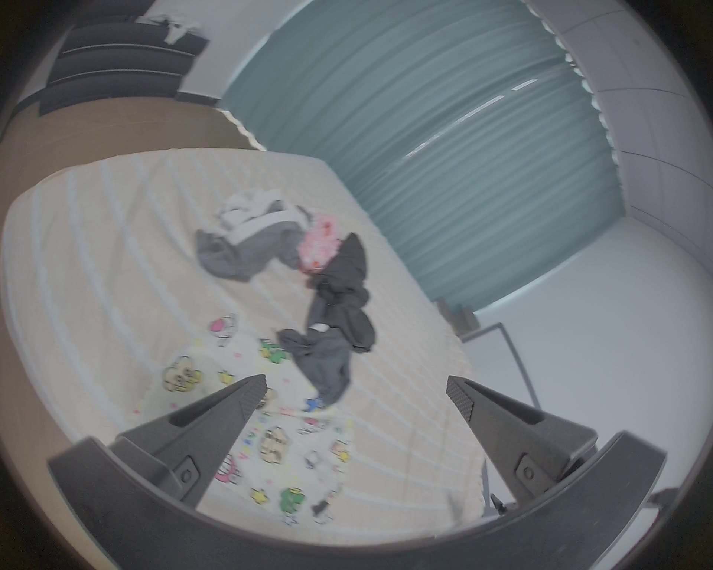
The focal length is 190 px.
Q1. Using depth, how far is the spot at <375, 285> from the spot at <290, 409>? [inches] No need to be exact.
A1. around 24 inches

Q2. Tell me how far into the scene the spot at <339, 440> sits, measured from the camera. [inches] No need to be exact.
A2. around 10 inches

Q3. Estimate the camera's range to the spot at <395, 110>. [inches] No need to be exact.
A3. around 42 inches

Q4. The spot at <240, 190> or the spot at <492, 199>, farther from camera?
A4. the spot at <492, 199>

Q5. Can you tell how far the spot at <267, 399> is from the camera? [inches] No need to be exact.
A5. around 9 inches

